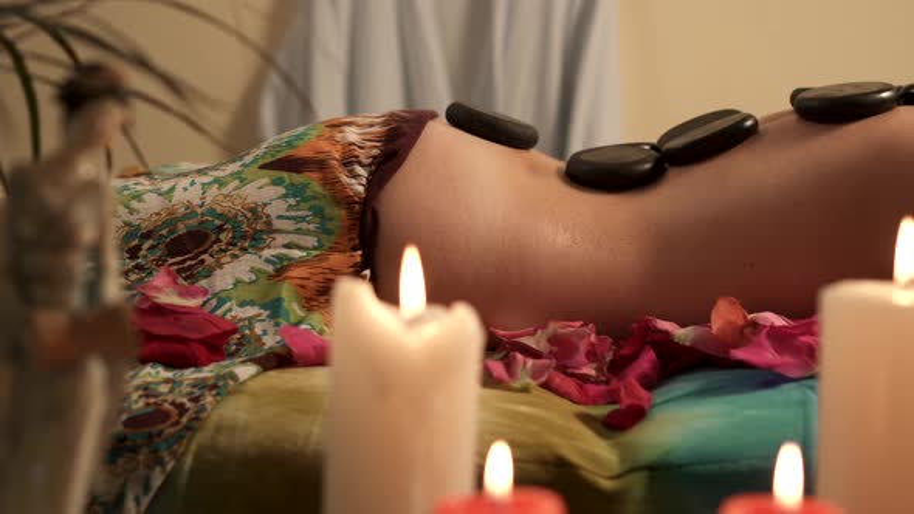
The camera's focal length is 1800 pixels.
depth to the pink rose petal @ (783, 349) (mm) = 1152
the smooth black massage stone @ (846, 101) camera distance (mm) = 1306
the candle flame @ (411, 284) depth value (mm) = 780
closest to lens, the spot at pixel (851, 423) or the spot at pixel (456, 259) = spot at pixel (851, 423)
